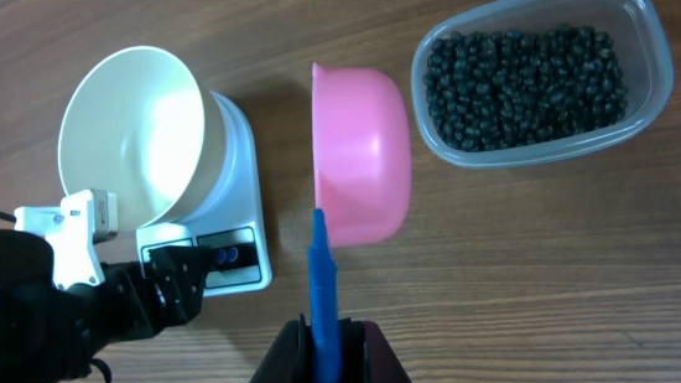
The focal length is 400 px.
proximity winner the point at [161, 114] vs the point at [570, 148] - the point at [570, 148]
the point at [76, 310] range from camera - 281 mm
Distance (the point at [508, 16], the point at [570, 148]) - 108 mm
depth reading for the point at [52, 185] - 518 mm
farther of the point at [78, 299] and the point at [164, 231] - the point at [164, 231]
